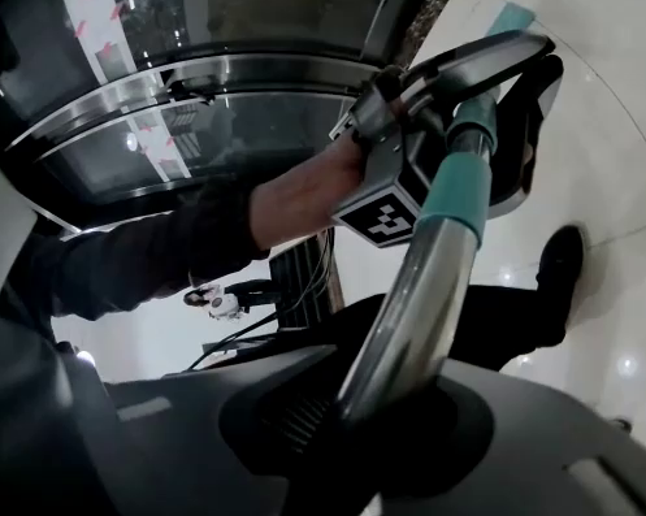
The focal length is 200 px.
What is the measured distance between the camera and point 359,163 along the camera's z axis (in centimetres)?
16.1

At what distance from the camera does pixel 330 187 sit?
0.17 m

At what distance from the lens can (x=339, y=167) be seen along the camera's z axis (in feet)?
0.55

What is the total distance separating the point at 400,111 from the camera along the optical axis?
0.12 metres

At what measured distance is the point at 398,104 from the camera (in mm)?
120
